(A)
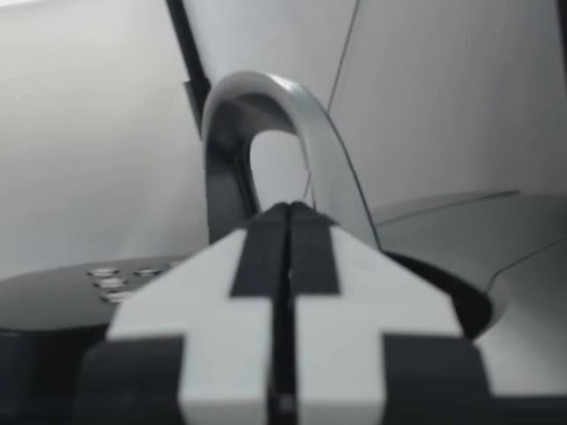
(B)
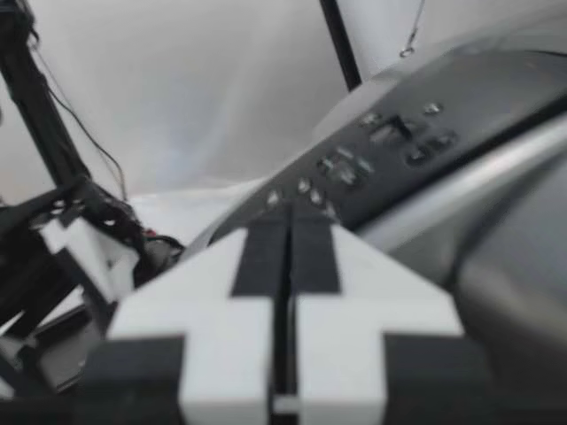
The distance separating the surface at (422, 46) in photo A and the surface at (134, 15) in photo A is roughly 588 mm.
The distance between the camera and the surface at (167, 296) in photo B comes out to 74 mm.
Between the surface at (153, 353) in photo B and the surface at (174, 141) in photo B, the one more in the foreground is the surface at (153, 353) in photo B.
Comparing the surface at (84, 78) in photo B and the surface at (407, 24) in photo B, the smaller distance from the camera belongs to the surface at (407, 24) in photo B.
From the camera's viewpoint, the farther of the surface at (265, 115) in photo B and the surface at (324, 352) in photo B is the surface at (265, 115) in photo B.
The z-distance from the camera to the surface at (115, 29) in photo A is 859 mm.
